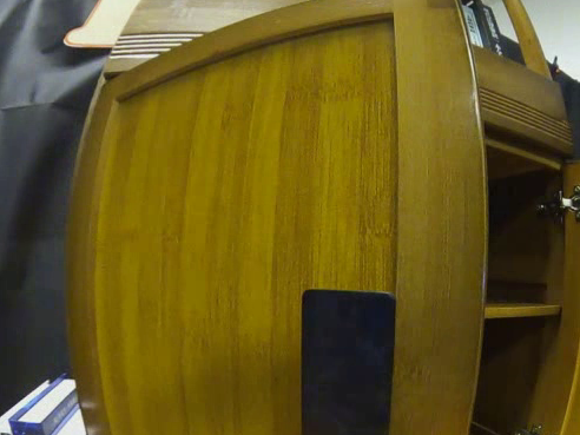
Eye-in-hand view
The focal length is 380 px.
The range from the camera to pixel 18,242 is 54.5 cm.
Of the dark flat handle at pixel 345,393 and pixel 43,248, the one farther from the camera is pixel 43,248.
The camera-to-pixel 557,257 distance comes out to 40.8 cm.
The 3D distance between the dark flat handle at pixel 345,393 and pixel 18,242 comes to 67.1 cm.
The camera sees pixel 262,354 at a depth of 15.9 cm.
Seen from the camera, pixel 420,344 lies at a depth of 12.8 cm.
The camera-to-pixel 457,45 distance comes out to 14.3 cm.
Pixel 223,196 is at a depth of 18.8 cm.
